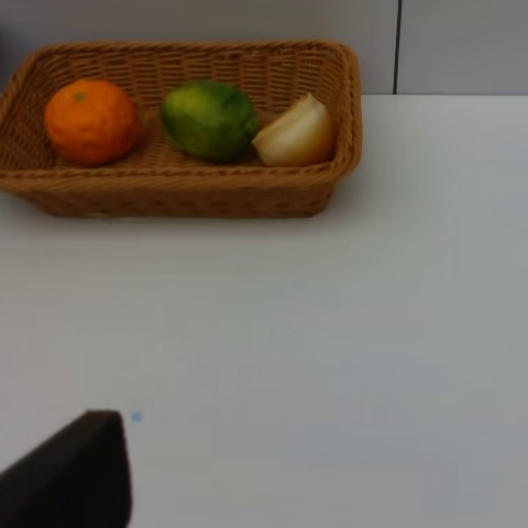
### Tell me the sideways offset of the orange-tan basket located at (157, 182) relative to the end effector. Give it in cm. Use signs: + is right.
-14.3

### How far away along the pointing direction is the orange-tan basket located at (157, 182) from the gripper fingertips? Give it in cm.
37.1

